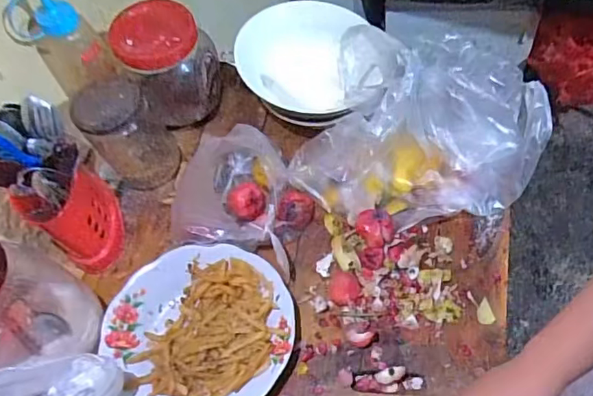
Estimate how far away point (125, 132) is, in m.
0.621
